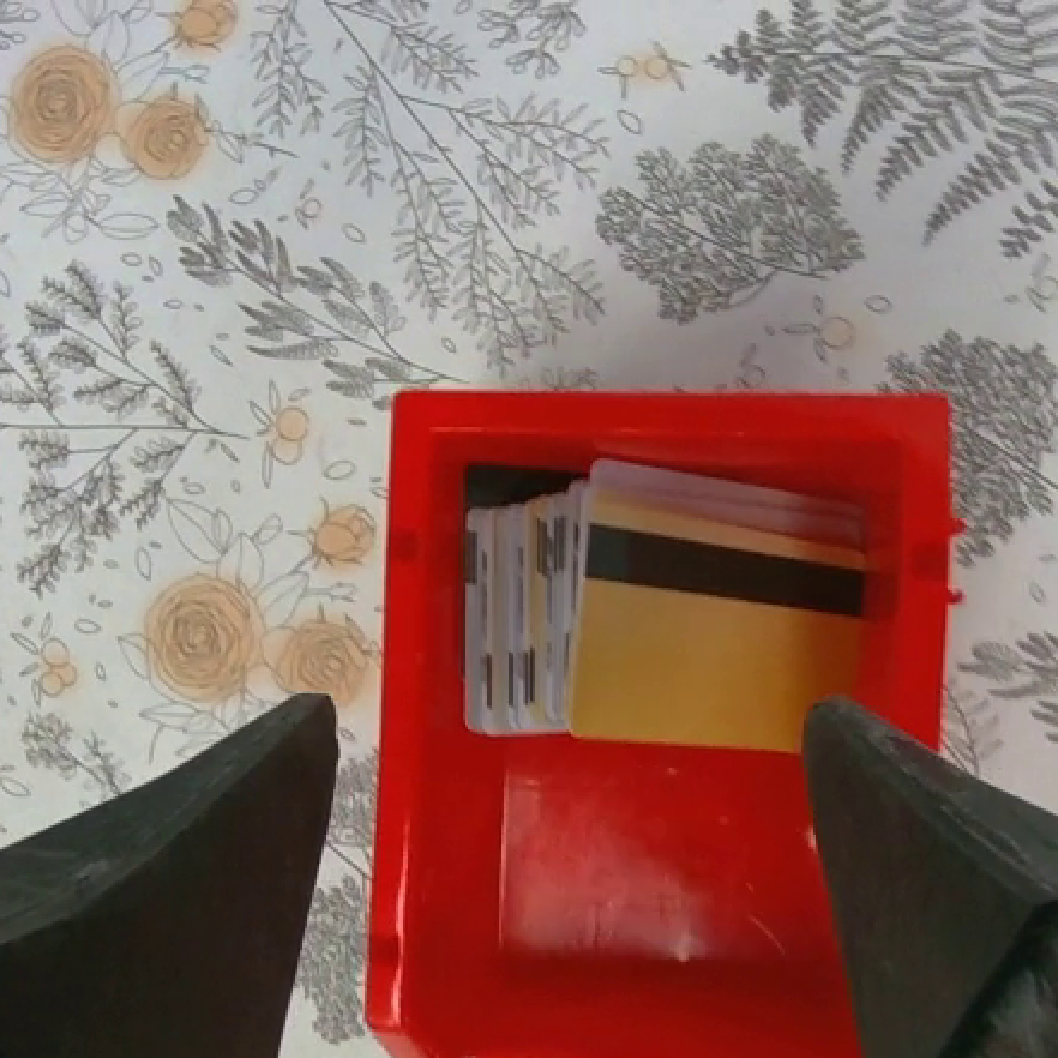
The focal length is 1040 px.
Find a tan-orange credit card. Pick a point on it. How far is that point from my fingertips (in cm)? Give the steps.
Where the fingertips would meet: pixel (568, 715), depth ≈ 14.9 cm
Tan-orange credit card: pixel (716, 641), depth ≈ 25.1 cm
Forward = object depth - fingertip depth = 25.1 - 14.9 = 10.2 cm
Right of the fingertips ≈ 3.5 cm
Down from the fingertips ≈ -0.5 cm
Straight-line distance = sqrt(forward^2 + right^2 + down^2) = sqrt(10.2^2 + 3.5^2 + (-0.5)^2) = 10.8 cm
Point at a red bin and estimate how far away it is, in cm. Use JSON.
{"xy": [603, 948], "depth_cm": 29.7}
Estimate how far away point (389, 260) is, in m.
0.315
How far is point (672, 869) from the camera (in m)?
0.294
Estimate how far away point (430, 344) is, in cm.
31.2
